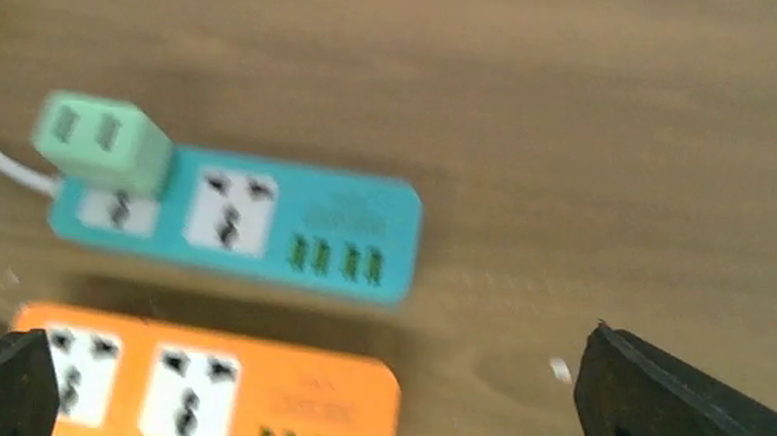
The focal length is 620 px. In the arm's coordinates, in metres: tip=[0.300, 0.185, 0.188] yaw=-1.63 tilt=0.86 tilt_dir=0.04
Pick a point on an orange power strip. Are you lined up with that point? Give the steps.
Orange power strip: at (245, 410)
Going straight down, the gripper lands at: (362, 390)
Offset right in the image ≈ -0.045 m
Offset up in the image ≈ -0.007 m
Image right, in the arm's axes = (cos(yaw), sin(yaw)) = (cos(-1.63), sin(-1.63)) = (-0.059, -0.998)
Image up, in the arm's axes = (-sin(yaw), cos(yaw)) = (0.998, -0.059)
Move = offset right × image right + offset up × image up = -0.045 × (-0.059, -0.998) + (-0.007) × (0.998, -0.059) = (-0.004, 0.045) m
Target = tip + move = (0.300, 0.185) + (-0.004, 0.045) = (0.296, 0.230) m
Length of the move = √((-0.004)² + 0.045²) = 0.045 m
Lined up (within 0.02 m)? 0.045 ≥ 0.02, so no
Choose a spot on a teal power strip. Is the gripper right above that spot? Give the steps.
Teal power strip: at (298, 225)
Going straight down, the gripper lands at: (362, 390)
Offset right in the image ≈ -0.024 m
Offset up in the image ≈ 0.064 m
Image right, in the arm's axes = (cos(yaw), sin(yaw)) = (cos(-1.63), sin(-1.63)) = (-0.059, -0.998)
Image up, in the arm's axes = (-sin(yaw), cos(yaw)) = (0.998, -0.059)
Move = offset right × image right + offset up × image up = -0.024 × (-0.059, -0.998) + 0.064 × (0.998, -0.059) = (0.065, 0.020) m
Target = tip + move = (0.300, 0.185) + (0.065, 0.020) = (0.365, 0.205) m
Length of the move = √(0.065² + 0.020²) = 0.068 m
Lined up (within 0.02 m)? 0.068 ≥ 0.02, so no
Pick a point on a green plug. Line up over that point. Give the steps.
Green plug: at (101, 142)
Going straight down, the gripper lands at: (362, 390)
Offset right in the image ≈ -0.092 m
Offset up in the image ≈ 0.086 m
Image right, in the arm's axes = (cos(yaw), sin(yaw)) = (cos(-1.63), sin(-1.63)) = (-0.059, -0.998)
Image up, in the arm's axes = (-sin(yaw), cos(yaw)) = (0.998, -0.059)
Move = offset right × image right + offset up × image up = -0.092 × (-0.059, -0.998) + 0.086 × (0.998, -0.059) = (0.091, 0.087) m
Target = tip + move = (0.300, 0.185) + (0.091, 0.087) = (0.391, 0.272) m
Length of the move = √(0.091² + 0.087²) = 0.126 m
Lined up to begin with (within 0.02 m)? 0.126 ≥ 0.02, so no
